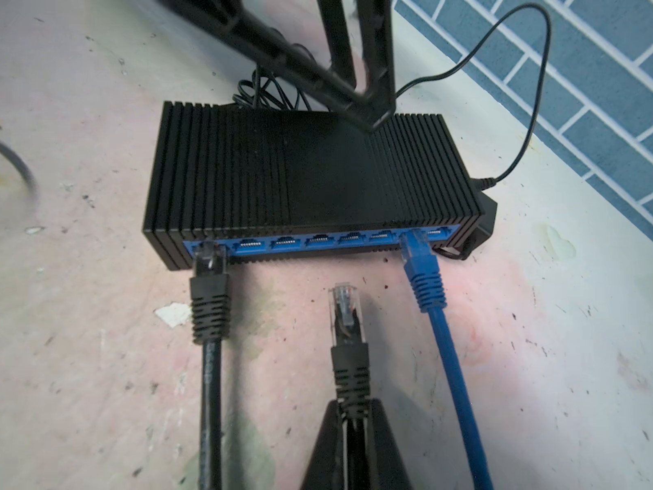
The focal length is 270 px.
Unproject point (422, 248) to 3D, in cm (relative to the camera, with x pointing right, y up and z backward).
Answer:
(4.4, -0.2, -12.2)

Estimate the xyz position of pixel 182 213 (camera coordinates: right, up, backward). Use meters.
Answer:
(-0.053, 0.010, -0.108)

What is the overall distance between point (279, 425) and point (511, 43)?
0.44 metres

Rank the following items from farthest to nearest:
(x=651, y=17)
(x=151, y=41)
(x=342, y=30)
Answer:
(x=651, y=17) > (x=151, y=41) > (x=342, y=30)

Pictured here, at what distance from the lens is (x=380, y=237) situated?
0.13m

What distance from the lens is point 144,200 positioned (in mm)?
137

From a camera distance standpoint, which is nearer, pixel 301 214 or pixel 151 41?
pixel 301 214

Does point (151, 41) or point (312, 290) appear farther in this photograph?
point (151, 41)

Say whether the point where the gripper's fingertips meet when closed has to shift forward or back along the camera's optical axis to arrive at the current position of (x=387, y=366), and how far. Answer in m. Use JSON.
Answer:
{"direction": "forward", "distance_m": 0.037}

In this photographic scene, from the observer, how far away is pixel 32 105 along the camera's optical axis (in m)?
0.14

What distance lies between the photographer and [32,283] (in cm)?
10.9

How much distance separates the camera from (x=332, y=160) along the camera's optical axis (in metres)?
0.13

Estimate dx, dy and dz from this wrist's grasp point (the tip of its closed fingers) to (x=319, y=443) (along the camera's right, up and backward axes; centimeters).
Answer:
(-1.0, 0.5, 2.0)

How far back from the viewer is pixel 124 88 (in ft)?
0.55

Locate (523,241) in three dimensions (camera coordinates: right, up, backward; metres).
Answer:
(0.161, 0.002, -0.212)

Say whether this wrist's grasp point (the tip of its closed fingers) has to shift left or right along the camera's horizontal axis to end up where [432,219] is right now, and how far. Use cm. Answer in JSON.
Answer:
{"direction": "right", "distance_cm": 4.0}

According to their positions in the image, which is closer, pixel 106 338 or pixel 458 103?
pixel 106 338

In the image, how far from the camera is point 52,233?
119 millimetres

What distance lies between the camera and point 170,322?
114mm

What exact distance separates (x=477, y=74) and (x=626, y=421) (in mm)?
385

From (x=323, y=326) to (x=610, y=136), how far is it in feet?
1.34

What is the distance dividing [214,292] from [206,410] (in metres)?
0.04

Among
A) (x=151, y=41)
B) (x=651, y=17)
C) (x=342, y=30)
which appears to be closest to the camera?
(x=342, y=30)

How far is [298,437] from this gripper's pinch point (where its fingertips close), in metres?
0.03

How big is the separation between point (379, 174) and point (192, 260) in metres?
0.09

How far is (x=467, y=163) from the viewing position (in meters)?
0.24

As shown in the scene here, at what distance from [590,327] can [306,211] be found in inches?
8.99
